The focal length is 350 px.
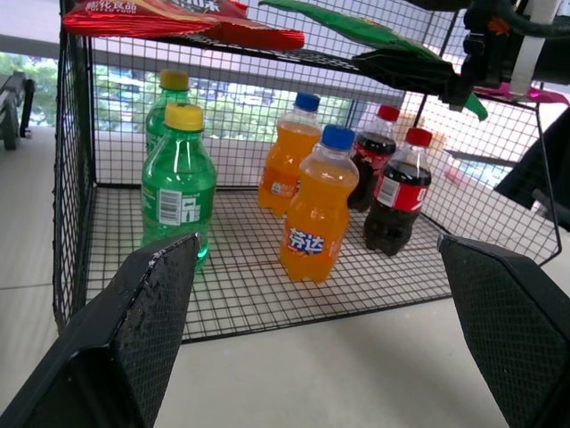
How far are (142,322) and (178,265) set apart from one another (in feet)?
0.072

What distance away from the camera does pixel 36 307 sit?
0.882ft

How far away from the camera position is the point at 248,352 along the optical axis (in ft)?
0.899

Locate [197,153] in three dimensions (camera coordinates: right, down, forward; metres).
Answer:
(-0.069, -0.050, 0.278)

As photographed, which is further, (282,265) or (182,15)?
(282,265)

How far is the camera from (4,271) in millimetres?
291

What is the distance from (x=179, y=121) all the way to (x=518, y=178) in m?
1.243

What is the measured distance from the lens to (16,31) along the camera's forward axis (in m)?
0.615

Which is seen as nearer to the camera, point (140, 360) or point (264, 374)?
point (140, 360)

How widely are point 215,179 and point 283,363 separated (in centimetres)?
15.8

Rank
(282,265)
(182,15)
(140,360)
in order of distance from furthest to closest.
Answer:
(282,265)
(182,15)
(140,360)

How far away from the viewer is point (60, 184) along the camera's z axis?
0.191 metres

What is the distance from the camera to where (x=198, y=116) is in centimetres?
26.7

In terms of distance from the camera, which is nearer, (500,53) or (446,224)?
(500,53)

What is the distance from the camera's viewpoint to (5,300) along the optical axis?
267 mm

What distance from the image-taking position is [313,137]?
0.418 m

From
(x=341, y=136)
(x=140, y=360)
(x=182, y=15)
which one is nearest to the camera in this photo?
(x=140, y=360)

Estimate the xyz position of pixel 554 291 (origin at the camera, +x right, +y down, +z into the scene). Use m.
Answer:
(0.052, 0.015, 0.067)

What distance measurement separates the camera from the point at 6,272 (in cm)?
29.1

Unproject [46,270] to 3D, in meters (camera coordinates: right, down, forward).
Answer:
(-0.208, 0.047, 0.303)

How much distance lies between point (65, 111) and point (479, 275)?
23.0 centimetres

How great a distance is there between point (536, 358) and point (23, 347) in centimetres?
29.2

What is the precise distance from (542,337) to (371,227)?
0.371m
